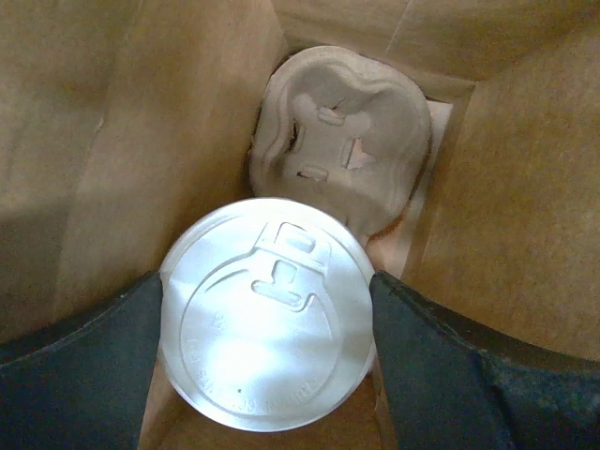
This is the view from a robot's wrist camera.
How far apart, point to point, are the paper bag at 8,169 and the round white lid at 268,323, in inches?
3.7 inches.
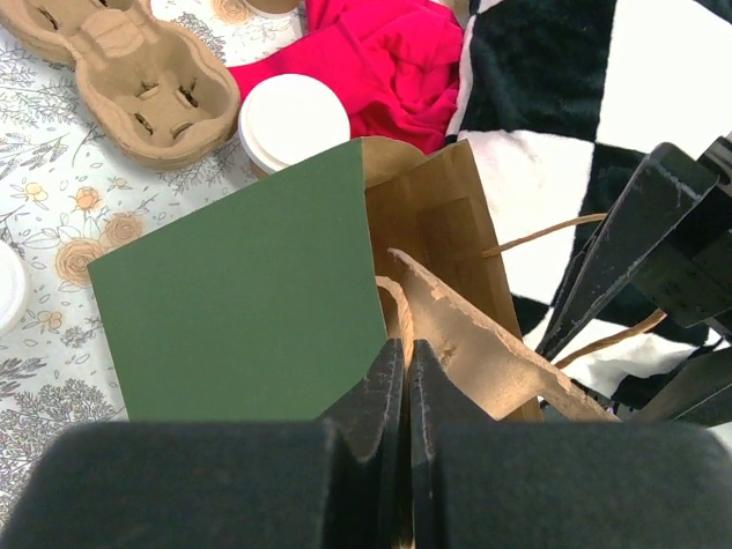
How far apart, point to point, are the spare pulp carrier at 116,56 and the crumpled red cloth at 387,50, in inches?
9.9 inches.
